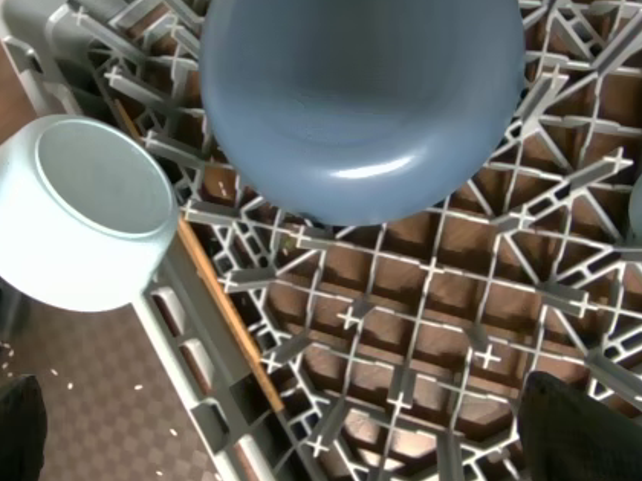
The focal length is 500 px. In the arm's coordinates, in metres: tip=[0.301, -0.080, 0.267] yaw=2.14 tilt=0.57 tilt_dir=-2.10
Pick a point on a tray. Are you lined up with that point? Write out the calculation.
Tray: at (404, 313)
Spot straight below the gripper: (392, 310)
Offset right in the image ≈ 0.008 m
Offset up in the image ≈ -0.002 m
Image right, in the arm's axes = (cos(yaw), sin(yaw)) = (cos(2.14), sin(2.14)) = (-0.539, 0.842)
Image up, in the arm's axes = (-sin(yaw), cos(yaw)) = (-0.842, -0.539)
Move = offset right × image right + offset up × image up = 0.008 × (-0.539, 0.842) + (-0.002) × (-0.842, -0.539) = (-0.003, 0.008) m
Goal = tip + move = (0.301, -0.080) + (-0.003, 0.008) = (0.298, -0.072) m
Length of the move = √((-0.003)² + 0.008²) = 0.009 m
Lined up (within 0.02 m)? 0.009 < 0.02, so yes
